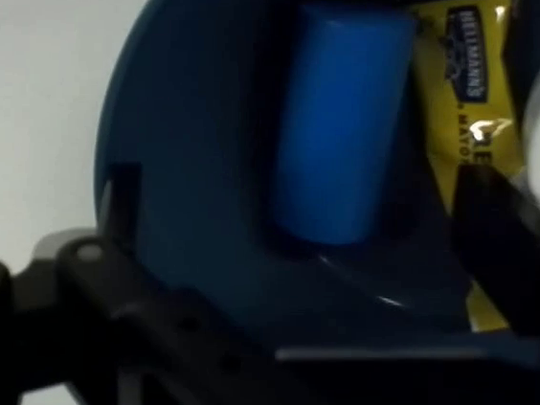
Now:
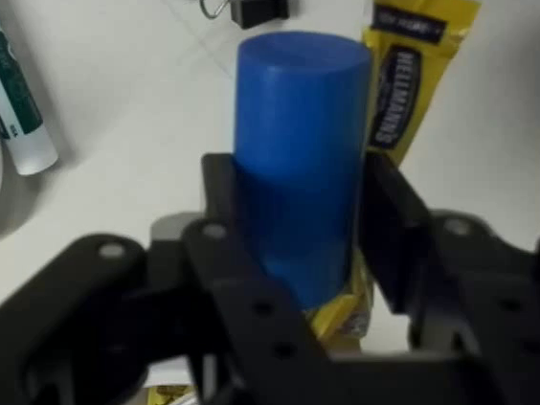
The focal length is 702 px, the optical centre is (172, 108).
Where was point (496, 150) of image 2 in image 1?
hidden
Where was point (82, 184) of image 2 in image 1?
out of view
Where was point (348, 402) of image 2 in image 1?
on the gripper
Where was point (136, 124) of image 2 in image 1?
out of view
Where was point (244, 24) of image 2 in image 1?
out of view
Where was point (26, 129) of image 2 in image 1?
out of view
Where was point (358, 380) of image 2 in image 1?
on the gripper
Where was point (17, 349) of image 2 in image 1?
on the gripper
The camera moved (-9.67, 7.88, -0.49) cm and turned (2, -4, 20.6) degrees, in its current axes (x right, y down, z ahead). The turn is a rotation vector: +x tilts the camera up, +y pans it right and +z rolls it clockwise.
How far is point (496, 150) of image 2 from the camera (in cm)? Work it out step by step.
Match in image 1: hidden, so can't triangulate
Depth by eye ≈ 26.8 cm
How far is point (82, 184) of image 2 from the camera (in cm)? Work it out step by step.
Match in image 1: out of view, so can't triangulate
Depth by eye ≈ 30.8 cm
